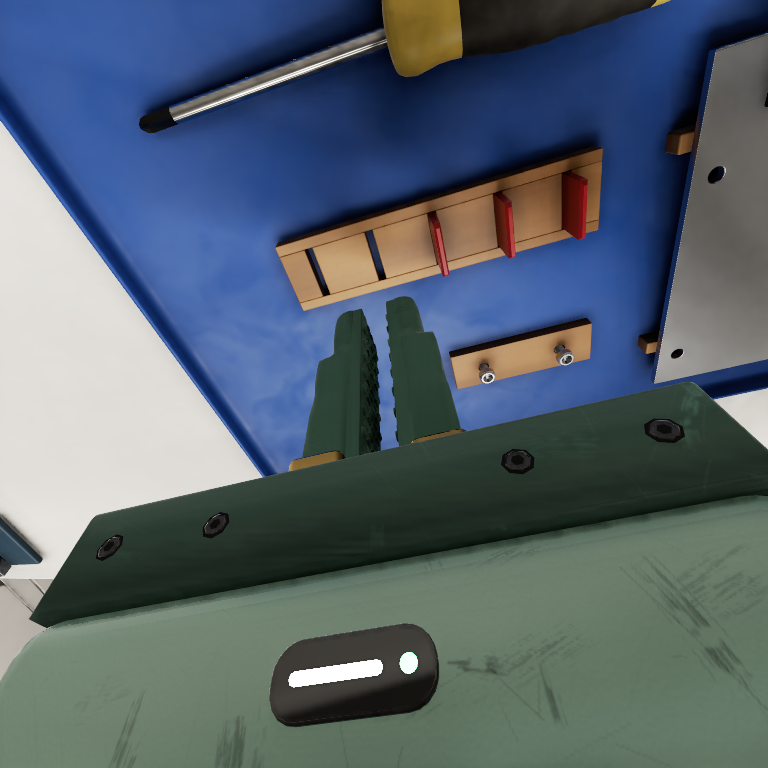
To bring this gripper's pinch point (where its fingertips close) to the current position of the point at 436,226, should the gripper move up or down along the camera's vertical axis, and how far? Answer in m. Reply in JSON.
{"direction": "up", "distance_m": 0.044}

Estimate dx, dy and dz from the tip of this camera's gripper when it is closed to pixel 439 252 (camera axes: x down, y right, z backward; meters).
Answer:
(-0.036, 0.025, -0.021)

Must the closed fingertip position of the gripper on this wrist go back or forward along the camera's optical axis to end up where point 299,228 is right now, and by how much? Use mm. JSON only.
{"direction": "forward", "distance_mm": 38}

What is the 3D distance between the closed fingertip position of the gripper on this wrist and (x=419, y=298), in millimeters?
69

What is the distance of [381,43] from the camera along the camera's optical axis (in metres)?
0.14

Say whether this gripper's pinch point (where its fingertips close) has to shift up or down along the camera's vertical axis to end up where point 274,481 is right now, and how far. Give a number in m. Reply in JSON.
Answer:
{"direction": "down", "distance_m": 0.040}

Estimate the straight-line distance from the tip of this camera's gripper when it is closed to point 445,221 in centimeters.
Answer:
6.8

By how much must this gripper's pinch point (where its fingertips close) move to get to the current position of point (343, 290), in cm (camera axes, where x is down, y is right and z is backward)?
(-2.6, -2.0, -4.9)

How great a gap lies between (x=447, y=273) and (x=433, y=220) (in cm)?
2.3

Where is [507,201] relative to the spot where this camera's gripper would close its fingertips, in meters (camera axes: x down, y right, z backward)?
(-0.053, 0.052, -0.011)

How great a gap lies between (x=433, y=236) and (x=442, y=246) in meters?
0.01

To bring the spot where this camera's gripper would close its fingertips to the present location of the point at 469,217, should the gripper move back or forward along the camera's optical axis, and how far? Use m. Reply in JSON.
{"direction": "forward", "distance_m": 0.029}

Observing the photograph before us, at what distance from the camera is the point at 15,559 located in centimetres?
35.2

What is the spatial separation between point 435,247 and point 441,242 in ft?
0.05

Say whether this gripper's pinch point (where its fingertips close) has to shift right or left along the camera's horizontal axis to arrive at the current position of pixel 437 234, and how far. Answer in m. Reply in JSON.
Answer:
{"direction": "right", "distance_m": 0.024}

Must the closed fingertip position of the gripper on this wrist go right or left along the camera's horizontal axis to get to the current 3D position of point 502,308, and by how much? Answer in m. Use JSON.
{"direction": "right", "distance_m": 0.067}

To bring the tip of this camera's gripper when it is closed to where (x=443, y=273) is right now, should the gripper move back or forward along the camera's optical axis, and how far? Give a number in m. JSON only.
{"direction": "forward", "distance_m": 0.026}

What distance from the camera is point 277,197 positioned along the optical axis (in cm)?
18.0

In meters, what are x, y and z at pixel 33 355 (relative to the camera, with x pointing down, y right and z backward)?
(-0.017, -0.208, -0.232)

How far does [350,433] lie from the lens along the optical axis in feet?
0.31
